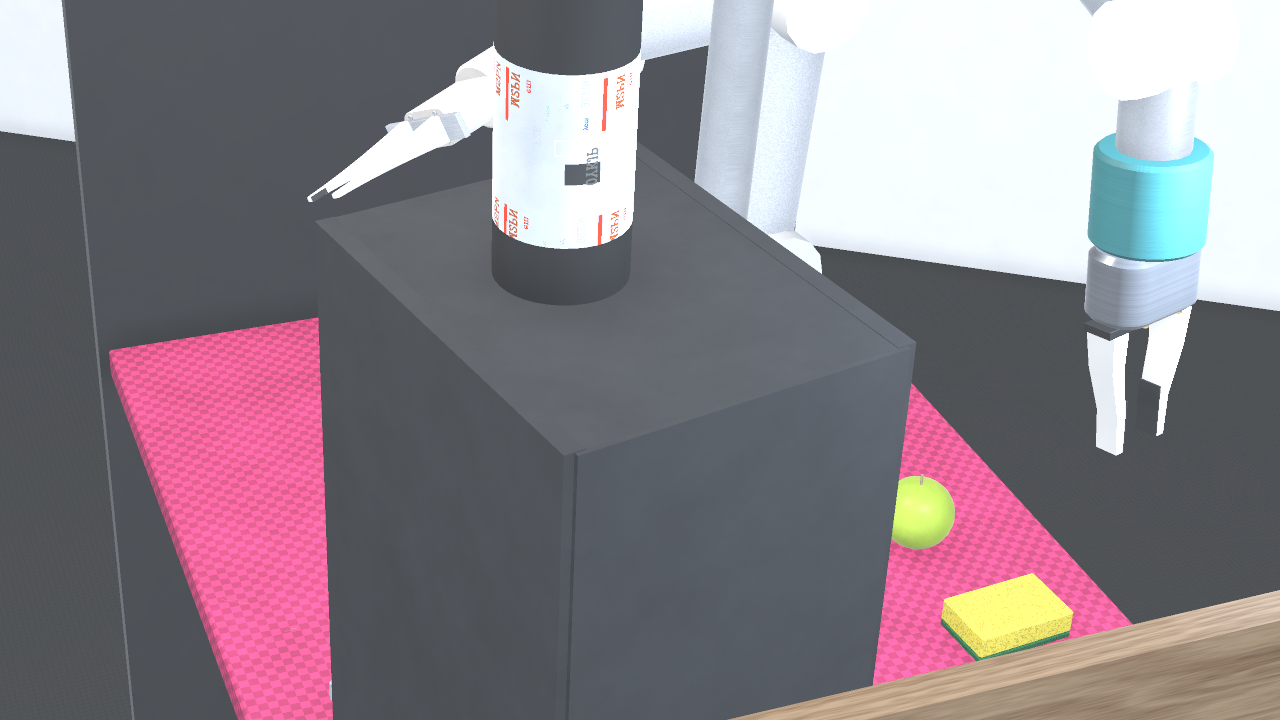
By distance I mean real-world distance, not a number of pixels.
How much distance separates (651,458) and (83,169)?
3.403 ft

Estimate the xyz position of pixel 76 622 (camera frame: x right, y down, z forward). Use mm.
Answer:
(-847, 395, 3354)

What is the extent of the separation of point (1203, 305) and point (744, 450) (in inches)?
125.72

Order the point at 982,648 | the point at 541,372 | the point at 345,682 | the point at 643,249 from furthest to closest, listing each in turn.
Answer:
the point at 982,648 → the point at 345,682 → the point at 643,249 → the point at 541,372

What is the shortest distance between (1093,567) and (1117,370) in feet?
7.225

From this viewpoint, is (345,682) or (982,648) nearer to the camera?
(345,682)

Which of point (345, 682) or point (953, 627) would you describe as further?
point (953, 627)

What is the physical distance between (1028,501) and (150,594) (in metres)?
1.777

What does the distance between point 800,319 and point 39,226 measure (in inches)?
129.40

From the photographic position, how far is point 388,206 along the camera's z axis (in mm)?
1478

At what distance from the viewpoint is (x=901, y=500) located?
1.979m

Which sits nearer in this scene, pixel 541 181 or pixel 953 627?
pixel 541 181

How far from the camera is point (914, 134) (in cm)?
429.8

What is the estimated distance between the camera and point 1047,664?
1.020 m

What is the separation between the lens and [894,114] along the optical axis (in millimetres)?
4286

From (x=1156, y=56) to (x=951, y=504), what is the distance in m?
0.720

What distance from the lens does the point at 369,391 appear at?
4.760 feet

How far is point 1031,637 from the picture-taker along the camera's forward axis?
1.886m

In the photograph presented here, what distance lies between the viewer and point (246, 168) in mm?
2190

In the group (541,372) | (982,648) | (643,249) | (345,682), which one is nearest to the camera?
(541,372)

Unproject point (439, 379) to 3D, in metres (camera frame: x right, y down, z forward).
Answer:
(-0.122, 0.012, 1.352)

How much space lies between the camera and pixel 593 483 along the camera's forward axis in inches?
49.40

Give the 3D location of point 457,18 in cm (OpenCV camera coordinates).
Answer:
(-18.0, -33.6, 219.4)
